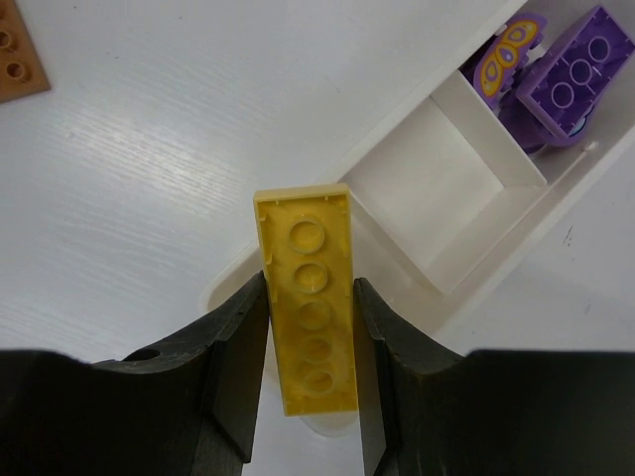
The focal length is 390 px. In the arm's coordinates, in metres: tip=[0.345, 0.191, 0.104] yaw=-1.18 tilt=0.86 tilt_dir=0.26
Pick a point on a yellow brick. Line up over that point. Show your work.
Yellow brick: pixel (306, 248)
Where the gripper would land: (311, 285)
Offset right in the image ≈ -0.004 m
Offset up in the image ≈ 0.015 m
Image right, in the arm's axes = (cos(yaw), sin(yaw)) = (cos(-1.18), sin(-1.18)) = (0.381, -0.925)
Image up, in the arm's axes = (-sin(yaw), cos(yaw)) = (0.925, 0.381)
Move = offset right × image right + offset up × image up = -0.004 × (0.381, -0.925) + 0.015 × (0.925, 0.381) = (0.012, 0.009) m
Target = tip + move = (0.345, 0.191) + (0.012, 0.009) = (0.357, 0.200) m
Length of the move = √(0.012² + 0.009²) = 0.015 m
Lined up already (within 0.02 m)? 0.015 < 0.02, so yes
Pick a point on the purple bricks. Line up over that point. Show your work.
Purple bricks: pixel (571, 84)
Where the gripper would land: (311, 285)
Offset right in the image ≈ 0.134 m
Offset up in the image ≈ 0.095 m
Image right, in the arm's axes = (cos(yaw), sin(yaw)) = (cos(-1.18), sin(-1.18)) = (0.381, -0.925)
Image up, in the arm's axes = (-sin(yaw), cos(yaw)) = (0.925, 0.381)
Move = offset right × image right + offset up × image up = 0.134 × (0.381, -0.925) + 0.095 × (0.925, 0.381) = (0.139, -0.088) m
Target = tip + move = (0.345, 0.191) + (0.139, -0.088) = (0.484, 0.103) m
Length of the move = √(0.139² + (-0.088)²) = 0.165 m
Lined up already (within 0.02 m)? 0.165 ≥ 0.02, so no
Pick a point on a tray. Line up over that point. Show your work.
Tray: pixel (427, 188)
Where the gripper would land: (311, 285)
Offset right in the image ≈ 0.081 m
Offset up in the image ≈ 0.047 m
Image right, in the arm's axes = (cos(yaw), sin(yaw)) = (cos(-1.18), sin(-1.18)) = (0.381, -0.925)
Image up, in the arm's axes = (-sin(yaw), cos(yaw)) = (0.925, 0.381)
Move = offset right × image right + offset up × image up = 0.081 × (0.381, -0.925) + 0.047 × (0.925, 0.381) = (0.074, -0.057) m
Target = tip + move = (0.345, 0.191) + (0.074, -0.057) = (0.419, 0.134) m
Length of the move = √(0.074² + (-0.057)²) = 0.093 m
Lined up already (within 0.02 m)? 0.093 ≥ 0.02, so no
